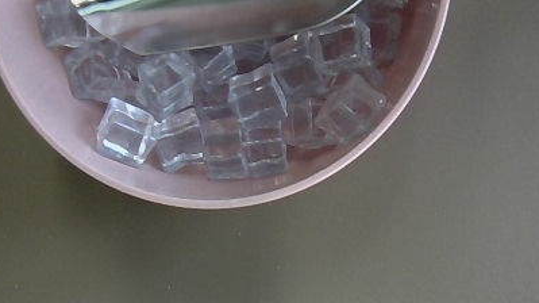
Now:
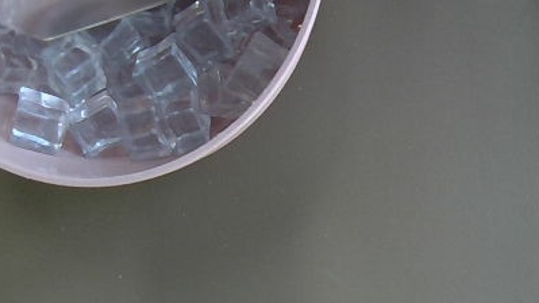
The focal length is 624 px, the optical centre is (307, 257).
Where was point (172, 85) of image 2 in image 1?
[259, 112]
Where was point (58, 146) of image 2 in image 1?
[141, 159]
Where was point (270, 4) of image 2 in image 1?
[368, 47]
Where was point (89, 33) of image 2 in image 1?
[190, 54]
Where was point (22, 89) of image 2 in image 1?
[112, 100]
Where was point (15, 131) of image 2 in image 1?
[105, 141]
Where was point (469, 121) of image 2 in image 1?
[525, 174]
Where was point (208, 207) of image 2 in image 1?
[265, 228]
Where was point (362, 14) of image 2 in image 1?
[436, 61]
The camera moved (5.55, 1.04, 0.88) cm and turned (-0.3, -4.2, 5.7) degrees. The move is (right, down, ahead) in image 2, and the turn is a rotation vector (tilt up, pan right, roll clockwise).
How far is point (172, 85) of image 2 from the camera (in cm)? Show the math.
In image 1: (259, 112)
Lens distortion: small
Without the rotation = (259, 112) rotated by (0.3, 4.2, -5.7) degrees = (290, 112)
Shift in x = 290 - 172 = 118 px
Pixels from centre = 290 - 307 = -17 px
Depth = (focal length · move right - pixels from centre · move ahead) / shift = (624 · 5.55 - (-17) · 0.88) / 118 = (3463.2 - (-14.96)) / 118 = 3478.16 / 118 = 29.5 cm
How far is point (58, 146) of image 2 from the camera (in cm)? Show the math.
In image 1: (141, 159)
Lens distortion: small
Without the rotation = (141, 159) rotated by (0.3, 4.2, -5.7) degrees = (180, 172)
Shift in x = 180 - 58 = 122 px
Pixels from centre = 180 - 307 = -127 px
Depth = (focal length · move right - pixels from centre · move ahead) / shift = (624 · 5.55 - (-127) · 0.88) / 122 = (3463.2 - (-111.76)) / 122 = 3574.96 / 122 = 29.3 cm
